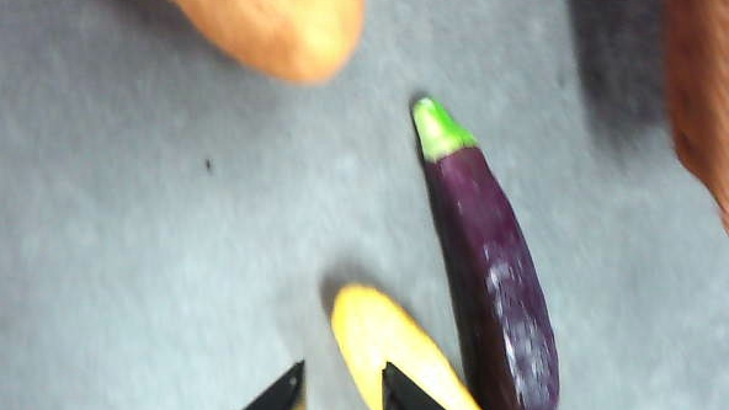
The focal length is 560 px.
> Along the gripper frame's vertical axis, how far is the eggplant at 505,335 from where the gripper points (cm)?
You'd move 4.5 cm down.
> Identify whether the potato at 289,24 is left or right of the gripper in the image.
From what I can see, left.
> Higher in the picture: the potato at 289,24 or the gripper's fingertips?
In the picture, the potato at 289,24 appears higher than the gripper's fingertips.
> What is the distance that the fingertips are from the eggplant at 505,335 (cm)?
It's 14.0 cm.
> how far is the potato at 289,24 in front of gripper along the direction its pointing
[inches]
3.6 in ahead.
